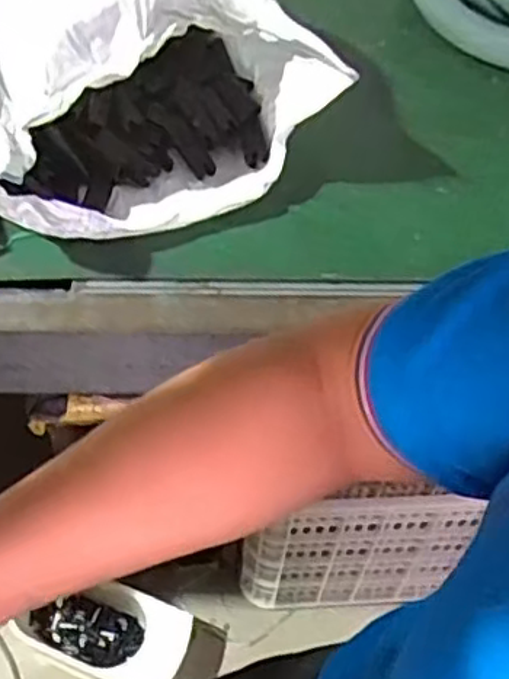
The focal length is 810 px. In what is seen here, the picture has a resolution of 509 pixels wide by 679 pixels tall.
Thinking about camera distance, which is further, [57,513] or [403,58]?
[403,58]

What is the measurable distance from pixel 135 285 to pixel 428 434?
496 millimetres

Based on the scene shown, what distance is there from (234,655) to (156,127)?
0.919 metres

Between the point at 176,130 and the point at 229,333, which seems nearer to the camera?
the point at 229,333

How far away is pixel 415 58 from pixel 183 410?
0.882 m

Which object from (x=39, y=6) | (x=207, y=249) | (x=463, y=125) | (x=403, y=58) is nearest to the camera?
(x=39, y=6)

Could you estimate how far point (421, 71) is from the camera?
3.555ft

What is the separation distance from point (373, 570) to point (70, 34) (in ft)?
3.281

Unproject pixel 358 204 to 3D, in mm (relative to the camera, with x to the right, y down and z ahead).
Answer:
(110, -145, 878)

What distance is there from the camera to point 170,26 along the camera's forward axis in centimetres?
75.3

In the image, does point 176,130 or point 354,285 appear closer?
point 354,285

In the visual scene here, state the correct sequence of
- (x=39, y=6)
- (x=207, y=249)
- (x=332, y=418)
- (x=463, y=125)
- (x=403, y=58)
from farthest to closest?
(x=403, y=58) → (x=463, y=125) → (x=207, y=249) → (x=39, y=6) → (x=332, y=418)

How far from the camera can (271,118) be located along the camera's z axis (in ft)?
2.894

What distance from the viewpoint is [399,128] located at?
1031mm

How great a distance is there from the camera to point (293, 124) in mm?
834

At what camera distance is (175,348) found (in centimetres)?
73.0

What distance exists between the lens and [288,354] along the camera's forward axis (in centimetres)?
38.4

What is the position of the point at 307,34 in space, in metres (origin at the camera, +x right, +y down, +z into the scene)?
(0.051, -0.299, 0.801)

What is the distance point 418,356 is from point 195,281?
19.15 inches

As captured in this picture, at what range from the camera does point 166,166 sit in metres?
0.887

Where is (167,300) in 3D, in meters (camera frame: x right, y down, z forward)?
(-0.082, -0.037, 0.763)

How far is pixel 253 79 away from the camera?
36.61 inches

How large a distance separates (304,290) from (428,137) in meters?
0.310
